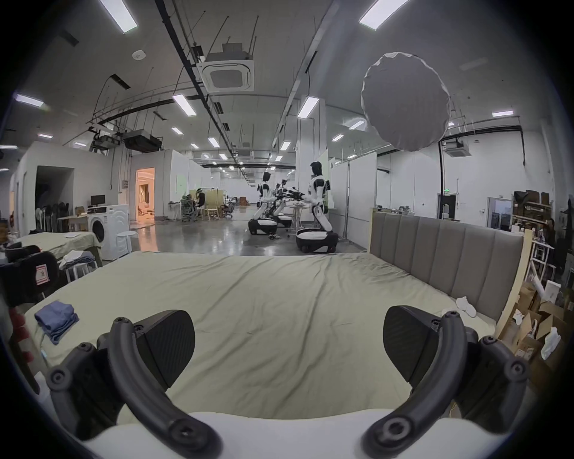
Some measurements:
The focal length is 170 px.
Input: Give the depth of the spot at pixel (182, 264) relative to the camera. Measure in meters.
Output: 0.918
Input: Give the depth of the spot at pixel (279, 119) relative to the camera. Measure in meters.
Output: 6.811
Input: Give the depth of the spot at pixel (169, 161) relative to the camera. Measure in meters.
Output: 5.761
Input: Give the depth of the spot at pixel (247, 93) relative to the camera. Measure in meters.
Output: 5.310
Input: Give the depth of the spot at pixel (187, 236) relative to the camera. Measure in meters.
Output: 3.909
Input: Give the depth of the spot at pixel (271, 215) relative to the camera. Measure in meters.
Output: 5.415
